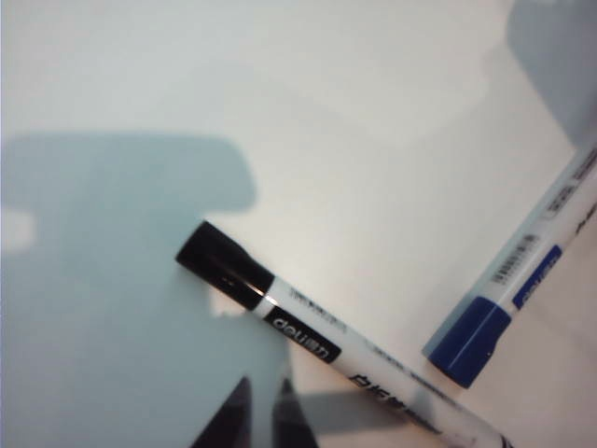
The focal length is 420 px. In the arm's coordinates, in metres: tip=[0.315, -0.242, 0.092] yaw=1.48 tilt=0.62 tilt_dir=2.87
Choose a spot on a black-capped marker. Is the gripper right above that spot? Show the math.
Black-capped marker: at (210, 254)
Going straight down, the gripper lands at: (259, 346)
Gap right in the image ≈ -0.017 m
Gap up in the image ≈ 0.033 m
Image right, in the arm's axes = (cos(yaw), sin(yaw)) = (cos(1.48), sin(1.48)) = (0.091, 0.996)
Image up, in the arm's axes = (-sin(yaw), cos(yaw)) = (-0.996, 0.091)
Move = gap right × image right + gap up × image up = -0.017 × (0.091, 0.996) + 0.033 × (-0.996, 0.091) = (-0.034, -0.014) m
Target = tip + move = (0.315, -0.242) + (-0.034, -0.014) = (0.281, -0.256) m
Distance to move = √((-0.034)² + (-0.014)²) = 0.037 m
Lined up (within 0.02 m)? 0.037 ≥ 0.02, so no
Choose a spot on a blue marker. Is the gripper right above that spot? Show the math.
Blue marker: at (532, 252)
Going straight down, the gripper lands at: (259, 346)
Gap right in the image ≈ 0.100 m
Gap up in the image ≈ 0.037 m
Image right, in the arm's axes = (cos(yaw), sin(yaw)) = (cos(1.48), sin(1.48)) = (0.091, 0.996)
Image up, in the arm's axes = (-sin(yaw), cos(yaw)) = (-0.996, 0.091)
Move = gap right × image right + gap up × image up = 0.100 × (0.091, 0.996) + 0.037 × (-0.996, 0.091) = (-0.028, 0.103) m
Target = tip + move = (0.315, -0.242) + (-0.028, 0.103) = (0.287, -0.139) m
Distance to move = √((-0.028)² + 0.103²) = 0.107 m
Lined up (within 0.02 m)? 0.107 ≥ 0.02, so no
